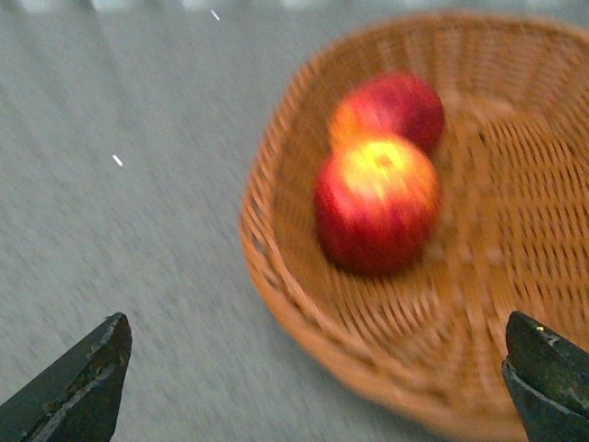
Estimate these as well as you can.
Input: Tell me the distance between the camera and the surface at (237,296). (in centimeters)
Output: 26.3
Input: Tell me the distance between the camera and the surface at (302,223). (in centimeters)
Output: 25.9
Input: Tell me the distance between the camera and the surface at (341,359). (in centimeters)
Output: 15.9
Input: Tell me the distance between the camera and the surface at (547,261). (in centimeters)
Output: 25.4
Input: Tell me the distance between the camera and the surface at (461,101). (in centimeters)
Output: 37.4
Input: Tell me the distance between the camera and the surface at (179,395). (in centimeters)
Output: 22.1
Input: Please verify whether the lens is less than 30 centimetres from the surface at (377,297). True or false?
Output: true
